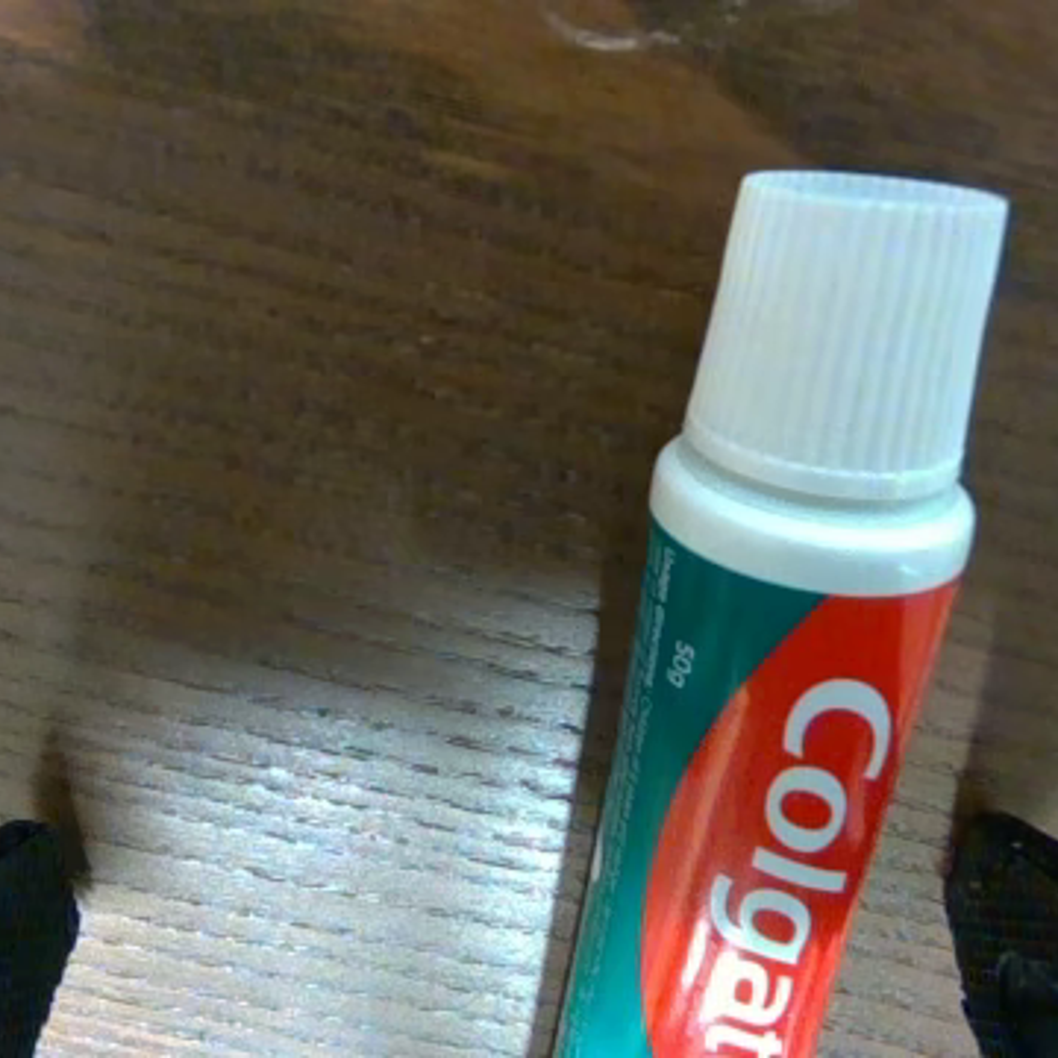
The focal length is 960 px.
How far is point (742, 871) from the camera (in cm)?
7.1
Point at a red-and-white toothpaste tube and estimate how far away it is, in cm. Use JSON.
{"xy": [812, 504], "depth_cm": 6.2}
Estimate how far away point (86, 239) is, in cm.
7.3
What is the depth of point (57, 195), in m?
0.072
